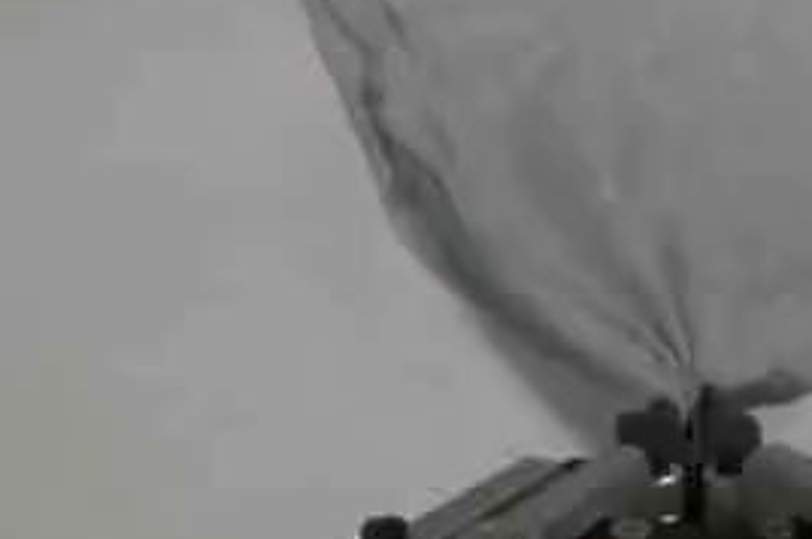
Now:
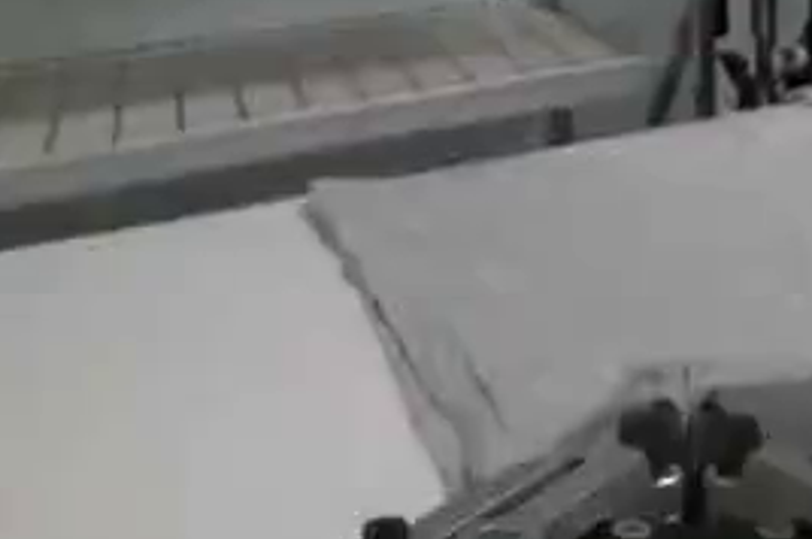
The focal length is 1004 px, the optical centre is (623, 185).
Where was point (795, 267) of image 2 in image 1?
out of view
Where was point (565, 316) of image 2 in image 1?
out of view
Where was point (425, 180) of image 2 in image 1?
out of view
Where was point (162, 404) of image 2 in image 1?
[59, 0]
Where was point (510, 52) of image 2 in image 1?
out of view
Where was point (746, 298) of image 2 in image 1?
out of view
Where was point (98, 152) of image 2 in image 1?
out of view
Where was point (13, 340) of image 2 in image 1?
out of view
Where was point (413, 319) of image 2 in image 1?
out of view
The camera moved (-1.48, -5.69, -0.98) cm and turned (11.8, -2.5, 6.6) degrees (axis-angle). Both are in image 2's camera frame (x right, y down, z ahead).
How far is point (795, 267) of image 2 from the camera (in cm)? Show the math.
In image 1: out of view, so can't triangulate
Depth by eye ≈ 50.1 cm
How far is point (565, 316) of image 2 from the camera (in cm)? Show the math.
In image 1: out of view, so can't triangulate
Depth by eye ≈ 46.6 cm
